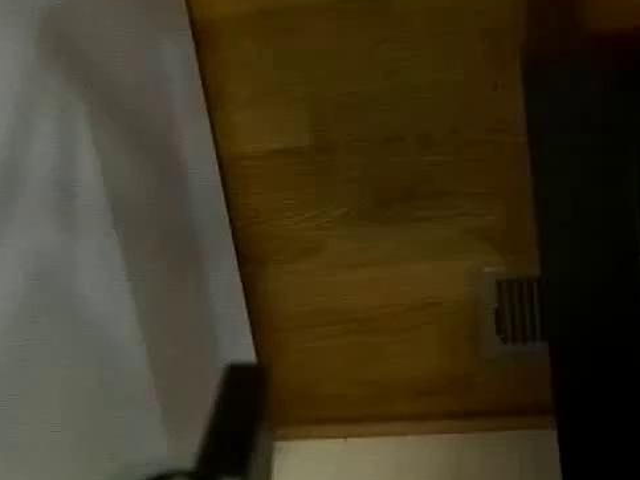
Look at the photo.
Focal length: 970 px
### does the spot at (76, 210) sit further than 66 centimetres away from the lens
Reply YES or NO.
YES

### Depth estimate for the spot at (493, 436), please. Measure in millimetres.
1331 millimetres

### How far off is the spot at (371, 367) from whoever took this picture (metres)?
1.352 metres

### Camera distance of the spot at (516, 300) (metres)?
1.277 metres

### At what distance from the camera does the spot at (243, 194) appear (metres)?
1.296 metres

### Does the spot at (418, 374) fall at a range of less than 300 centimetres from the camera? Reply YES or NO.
YES

